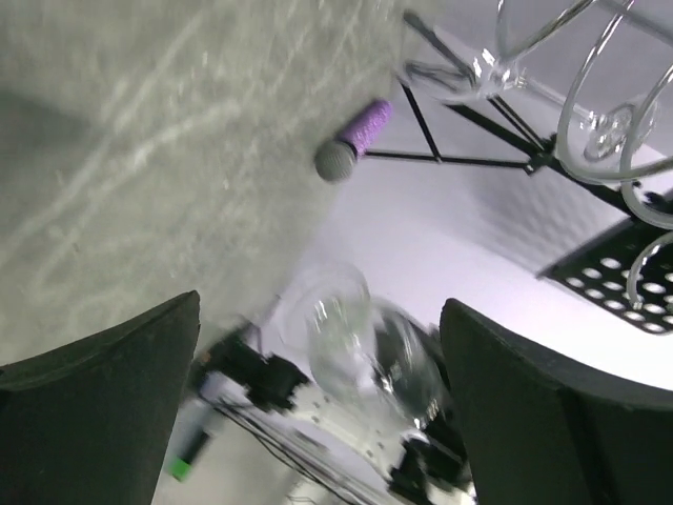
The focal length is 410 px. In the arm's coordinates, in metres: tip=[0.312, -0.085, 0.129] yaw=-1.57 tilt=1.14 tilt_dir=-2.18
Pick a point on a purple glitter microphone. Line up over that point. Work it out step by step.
Purple glitter microphone: at (340, 153)
Spot straight below the gripper: (52, 146)
Error right in the image ≈ 0.179 m
Error up in the image ≈ -0.356 m
Image right, in the arm's axes = (cos(yaw), sin(yaw)) = (cos(-1.57), sin(-1.57)) = (0.001, -1.000)
Image up, in the arm's axes = (-sin(yaw), cos(yaw)) = (1.000, 0.001)
Move = error right × image right + error up × image up = 0.179 × (0.001, -1.000) + (-0.356) × (1.000, 0.001) = (-0.356, -0.179) m
Target = tip + move = (0.312, -0.085) + (-0.356, -0.179) = (-0.044, -0.264) m
Length of the move = √((-0.356)² + (-0.179)²) = 0.398 m
Lined up already (within 0.02 m)? 0.398 ≥ 0.02, so no
